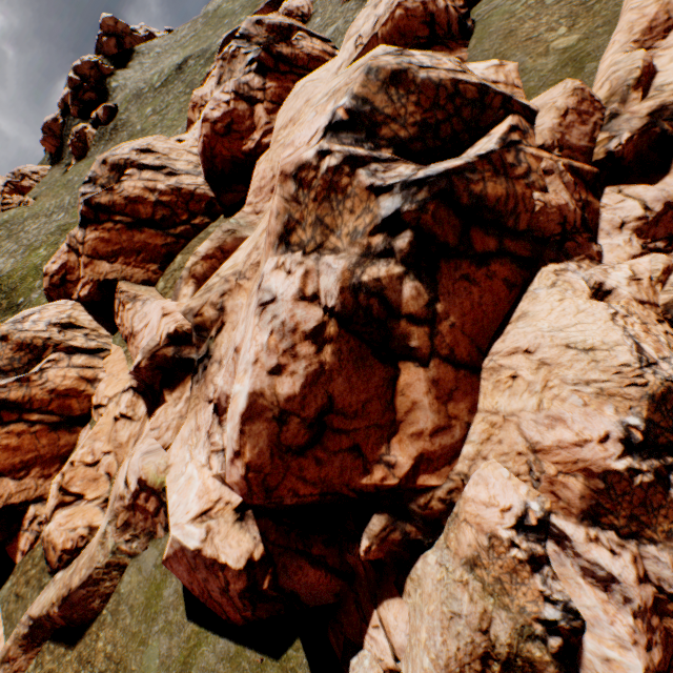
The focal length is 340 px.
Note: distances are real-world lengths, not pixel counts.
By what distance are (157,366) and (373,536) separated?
1393cm

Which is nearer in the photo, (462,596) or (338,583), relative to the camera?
(462,596)

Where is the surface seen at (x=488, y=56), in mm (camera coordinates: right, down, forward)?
(7754, -14301, 17172)

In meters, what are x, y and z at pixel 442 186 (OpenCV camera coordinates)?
(2.60, -3.68, 8.27)

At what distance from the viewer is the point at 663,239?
9188mm

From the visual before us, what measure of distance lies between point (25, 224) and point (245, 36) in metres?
48.5

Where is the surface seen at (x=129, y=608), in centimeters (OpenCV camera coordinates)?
(-836, 1099, 1361)

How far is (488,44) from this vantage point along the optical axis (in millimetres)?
17578

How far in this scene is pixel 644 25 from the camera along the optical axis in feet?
36.4

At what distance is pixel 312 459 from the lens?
8.67 m

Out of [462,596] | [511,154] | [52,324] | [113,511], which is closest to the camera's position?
[462,596]

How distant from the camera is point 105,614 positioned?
1414 cm

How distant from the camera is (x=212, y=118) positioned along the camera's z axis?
974 inches

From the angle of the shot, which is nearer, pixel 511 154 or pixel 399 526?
pixel 399 526

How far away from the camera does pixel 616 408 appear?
609 centimetres

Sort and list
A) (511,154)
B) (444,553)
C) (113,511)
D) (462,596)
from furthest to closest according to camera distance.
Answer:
(113,511) > (511,154) > (444,553) > (462,596)

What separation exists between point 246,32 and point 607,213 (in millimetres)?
31119

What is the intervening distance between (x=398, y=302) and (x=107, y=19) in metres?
89.4

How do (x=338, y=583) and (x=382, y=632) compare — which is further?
(x=338, y=583)

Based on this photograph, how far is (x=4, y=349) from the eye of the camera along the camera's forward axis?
22500mm

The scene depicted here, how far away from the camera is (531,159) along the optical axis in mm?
9492

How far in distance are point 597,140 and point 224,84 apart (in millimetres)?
27343

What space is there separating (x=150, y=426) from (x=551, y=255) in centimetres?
1803
